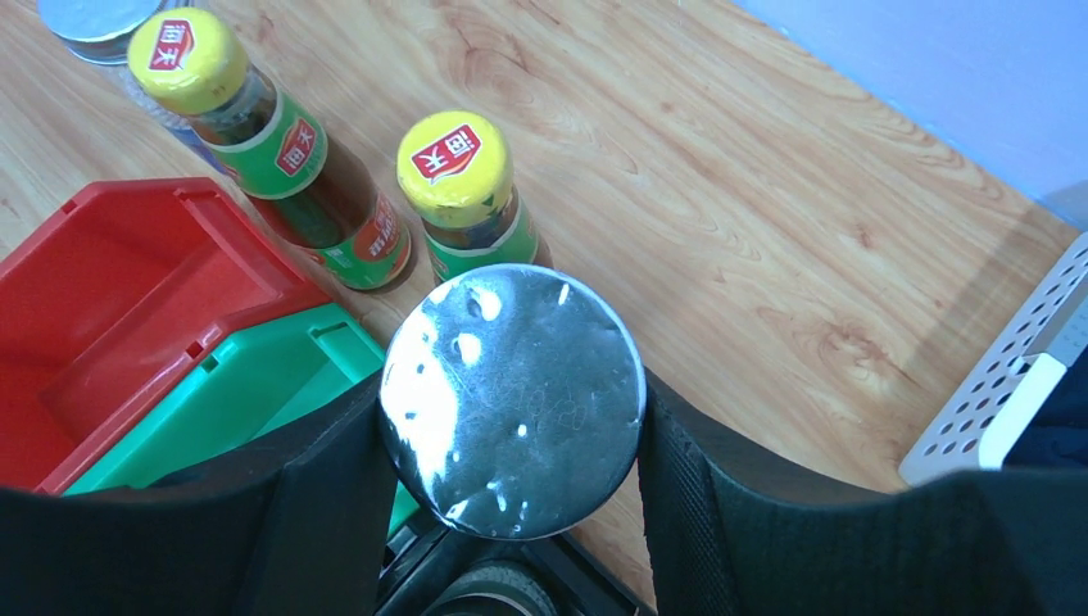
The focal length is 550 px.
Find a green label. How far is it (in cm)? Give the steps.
Location: (273, 163)
Opposite edges: (234, 181), (318, 121)
Size in pixels = √((318 - 234)² + (181 - 121)²) = 103 px
Real size ≈ 4.0 cm
Distance = focal length · real size / size in pixels = 550 · 4.0 / 103 = 21.4 cm
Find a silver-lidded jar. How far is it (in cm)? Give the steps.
Location: (511, 375)
Opposite edges: (513, 265), (513, 538)
Size in pixels = 538 - 265 = 273 px
Real size ≈ 5.5 cm
Distance = focal length · real size / size in pixels = 550 · 5.5 / 273 = 11.1 cm
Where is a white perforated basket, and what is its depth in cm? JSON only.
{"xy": [961, 429], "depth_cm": 27.2}
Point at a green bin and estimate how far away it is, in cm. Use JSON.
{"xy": [289, 362], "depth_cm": 29.7}
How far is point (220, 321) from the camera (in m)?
0.262
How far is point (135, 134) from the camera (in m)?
0.386
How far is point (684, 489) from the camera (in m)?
0.088
